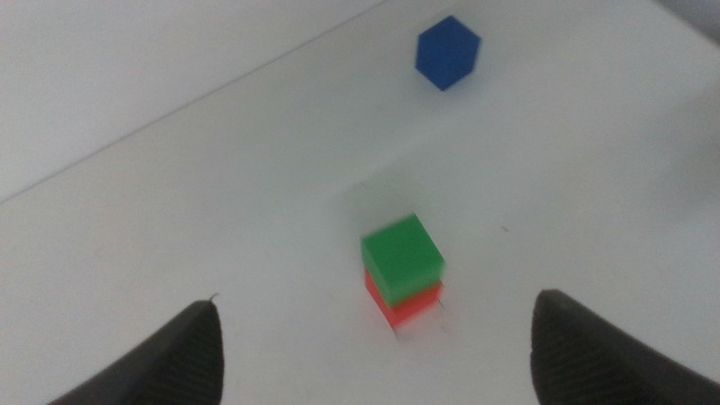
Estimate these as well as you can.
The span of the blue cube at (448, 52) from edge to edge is 7.1 cm.
